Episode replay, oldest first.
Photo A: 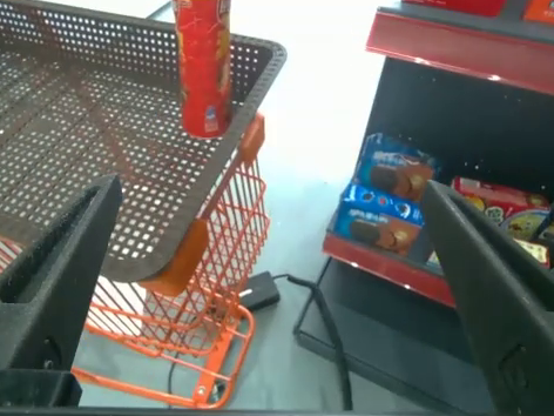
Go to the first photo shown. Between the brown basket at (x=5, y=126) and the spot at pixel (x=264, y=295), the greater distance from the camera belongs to the spot at pixel (x=264, y=295).
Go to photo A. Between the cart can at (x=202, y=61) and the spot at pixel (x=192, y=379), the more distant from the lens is the spot at pixel (x=192, y=379).
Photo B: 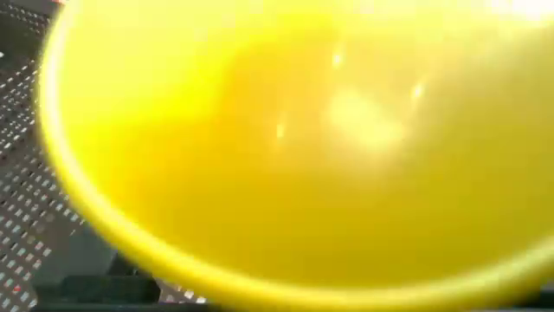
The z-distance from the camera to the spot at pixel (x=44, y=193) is 280 mm.
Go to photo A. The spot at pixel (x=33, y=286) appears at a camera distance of 81 mm.
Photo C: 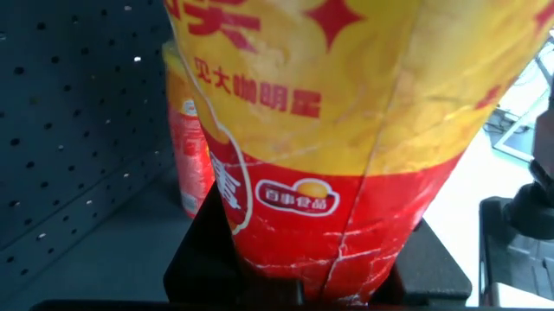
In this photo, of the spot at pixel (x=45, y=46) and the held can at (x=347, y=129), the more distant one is the spot at pixel (x=45, y=46).
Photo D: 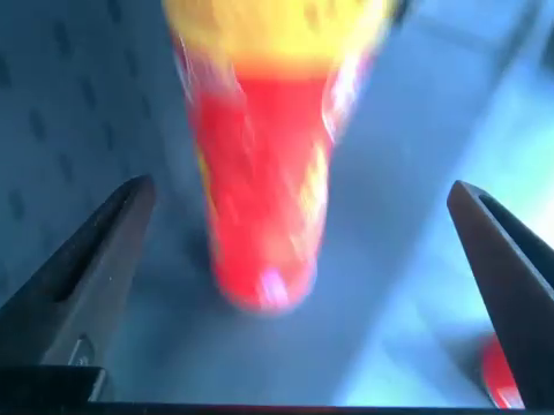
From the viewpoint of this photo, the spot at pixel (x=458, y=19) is 400 mm away.
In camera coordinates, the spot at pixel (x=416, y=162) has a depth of 311 mm.
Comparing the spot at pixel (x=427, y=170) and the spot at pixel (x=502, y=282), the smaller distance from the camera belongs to the spot at pixel (x=502, y=282).
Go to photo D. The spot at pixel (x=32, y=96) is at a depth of 141 mm.
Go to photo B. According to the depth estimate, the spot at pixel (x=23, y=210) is 273 mm from the camera.
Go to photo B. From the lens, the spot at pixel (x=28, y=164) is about 295 mm away.
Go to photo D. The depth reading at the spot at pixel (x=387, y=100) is 340 mm.
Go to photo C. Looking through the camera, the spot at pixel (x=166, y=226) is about 338 mm away.
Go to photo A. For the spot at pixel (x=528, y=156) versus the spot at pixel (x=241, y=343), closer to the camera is the spot at pixel (x=528, y=156).
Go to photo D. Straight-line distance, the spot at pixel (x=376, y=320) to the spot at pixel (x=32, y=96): 208 mm.
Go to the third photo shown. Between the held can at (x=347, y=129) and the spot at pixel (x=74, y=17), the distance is 270 mm.
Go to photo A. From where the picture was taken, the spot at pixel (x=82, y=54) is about 552 mm away.
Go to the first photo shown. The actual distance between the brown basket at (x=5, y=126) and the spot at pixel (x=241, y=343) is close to 738 mm.
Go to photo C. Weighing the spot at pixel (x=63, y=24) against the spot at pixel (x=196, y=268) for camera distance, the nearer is the spot at pixel (x=196, y=268).
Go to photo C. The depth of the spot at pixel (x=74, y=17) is 223 mm.
